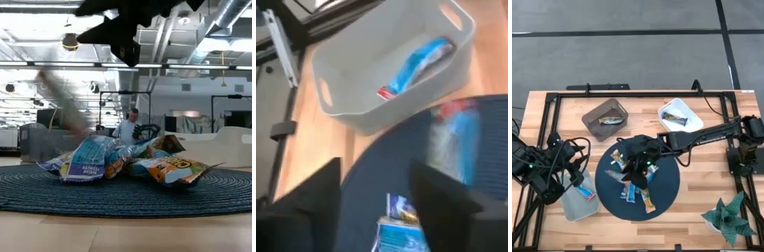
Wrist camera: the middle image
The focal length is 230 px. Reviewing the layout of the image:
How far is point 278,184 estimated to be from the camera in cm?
35.9

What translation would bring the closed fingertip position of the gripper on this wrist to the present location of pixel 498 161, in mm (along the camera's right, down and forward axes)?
(126, 18, 148)

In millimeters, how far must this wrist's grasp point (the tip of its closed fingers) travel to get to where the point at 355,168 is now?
214

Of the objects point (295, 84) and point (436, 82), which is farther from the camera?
point (295, 84)

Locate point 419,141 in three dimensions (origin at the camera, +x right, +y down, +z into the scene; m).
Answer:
(0.047, 0.020, 0.299)

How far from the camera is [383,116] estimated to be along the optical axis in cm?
30.2

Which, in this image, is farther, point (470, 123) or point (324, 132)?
point (324, 132)

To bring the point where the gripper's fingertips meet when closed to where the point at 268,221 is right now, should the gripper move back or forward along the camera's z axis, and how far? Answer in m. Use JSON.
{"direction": "back", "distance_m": 0.076}

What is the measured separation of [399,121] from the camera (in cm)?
32.7

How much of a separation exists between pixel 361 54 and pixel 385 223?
0.248 m

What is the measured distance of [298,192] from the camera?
0.067 m

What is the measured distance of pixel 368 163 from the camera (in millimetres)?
313

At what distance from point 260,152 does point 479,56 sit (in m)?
1.766

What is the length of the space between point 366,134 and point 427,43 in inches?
6.09

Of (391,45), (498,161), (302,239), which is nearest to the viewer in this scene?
(302,239)

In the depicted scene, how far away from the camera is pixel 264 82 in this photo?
2.086m

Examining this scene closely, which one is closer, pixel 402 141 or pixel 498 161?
pixel 498 161

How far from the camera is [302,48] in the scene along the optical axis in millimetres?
490

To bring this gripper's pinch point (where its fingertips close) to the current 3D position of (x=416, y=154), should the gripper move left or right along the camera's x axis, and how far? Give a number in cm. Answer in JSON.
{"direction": "right", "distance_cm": 4.6}

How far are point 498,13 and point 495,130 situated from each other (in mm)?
181

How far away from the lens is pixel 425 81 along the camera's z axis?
27.2 cm

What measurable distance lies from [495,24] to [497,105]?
0.128m

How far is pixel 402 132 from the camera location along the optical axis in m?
0.315

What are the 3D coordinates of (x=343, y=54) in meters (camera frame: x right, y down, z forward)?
(-0.060, -0.112, 0.349)

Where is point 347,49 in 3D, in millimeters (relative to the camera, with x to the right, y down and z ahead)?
(-54, -117, 347)

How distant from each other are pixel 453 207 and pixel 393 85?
26.0cm

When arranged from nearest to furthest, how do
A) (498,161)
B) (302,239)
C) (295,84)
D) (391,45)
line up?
(302,239) < (498,161) < (391,45) < (295,84)
